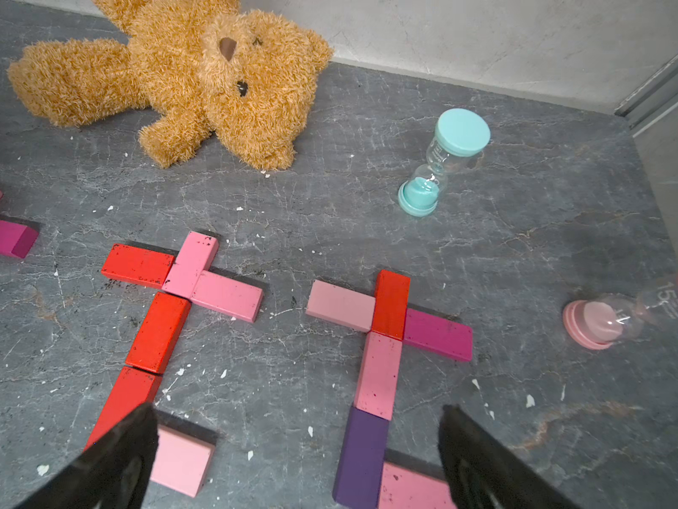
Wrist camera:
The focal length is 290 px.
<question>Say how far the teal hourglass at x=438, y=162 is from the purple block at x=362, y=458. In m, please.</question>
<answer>Around 0.241 meters</answer>
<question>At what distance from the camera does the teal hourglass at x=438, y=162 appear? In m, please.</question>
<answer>Around 0.276 meters</answer>
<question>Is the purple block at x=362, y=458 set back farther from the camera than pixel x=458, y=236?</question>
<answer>Nope</answer>
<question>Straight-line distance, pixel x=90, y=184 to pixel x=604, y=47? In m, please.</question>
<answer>Around 0.658 meters</answer>
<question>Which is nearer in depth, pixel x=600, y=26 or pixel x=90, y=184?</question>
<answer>Pixel x=90, y=184</answer>
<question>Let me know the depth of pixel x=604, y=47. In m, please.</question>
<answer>Around 0.423 meters</answer>
